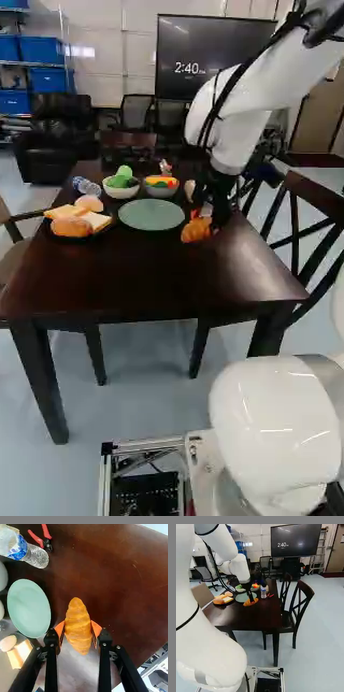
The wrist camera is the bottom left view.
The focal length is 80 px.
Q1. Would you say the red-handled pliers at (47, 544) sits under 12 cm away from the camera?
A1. No.

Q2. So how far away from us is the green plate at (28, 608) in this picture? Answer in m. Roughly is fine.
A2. Depth: 0.35 m.

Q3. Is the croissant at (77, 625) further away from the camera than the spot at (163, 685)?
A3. No.

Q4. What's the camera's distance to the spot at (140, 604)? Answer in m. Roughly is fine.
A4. 0.23 m, roughly.

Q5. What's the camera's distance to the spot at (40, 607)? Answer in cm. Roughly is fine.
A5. Estimated at 33 cm.

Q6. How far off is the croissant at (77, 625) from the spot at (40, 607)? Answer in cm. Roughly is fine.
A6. Estimated: 23 cm.

